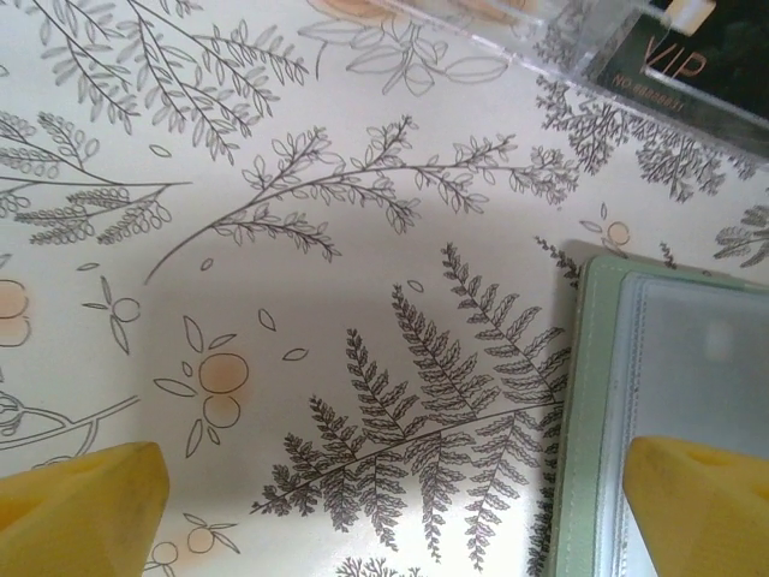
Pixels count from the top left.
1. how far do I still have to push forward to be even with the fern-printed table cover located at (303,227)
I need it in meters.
About 0.057 meters.
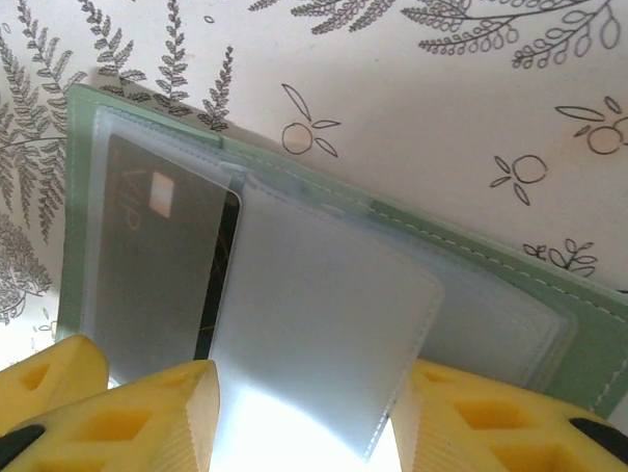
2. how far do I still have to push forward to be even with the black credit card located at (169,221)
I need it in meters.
About 0.035 meters.
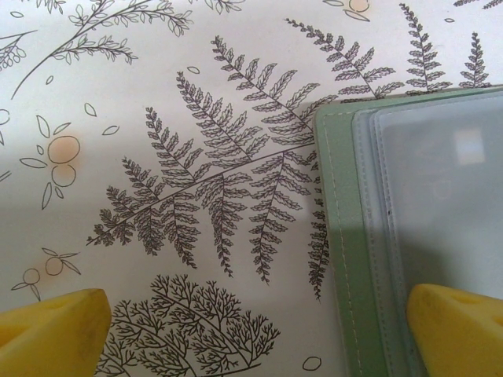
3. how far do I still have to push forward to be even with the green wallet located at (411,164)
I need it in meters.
About 0.020 meters.
